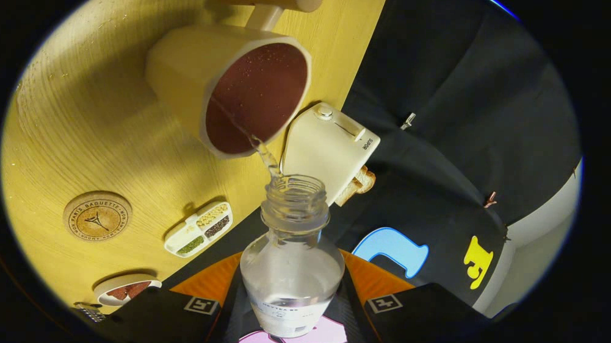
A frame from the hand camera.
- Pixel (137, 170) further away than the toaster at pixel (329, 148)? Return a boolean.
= False
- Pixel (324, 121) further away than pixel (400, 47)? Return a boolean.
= False
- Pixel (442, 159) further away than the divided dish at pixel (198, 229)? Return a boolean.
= True
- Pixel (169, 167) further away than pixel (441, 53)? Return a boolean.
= False
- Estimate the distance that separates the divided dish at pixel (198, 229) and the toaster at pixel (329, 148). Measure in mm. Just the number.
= 302
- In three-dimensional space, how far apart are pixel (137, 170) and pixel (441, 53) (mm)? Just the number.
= 1100
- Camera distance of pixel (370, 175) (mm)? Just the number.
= 456
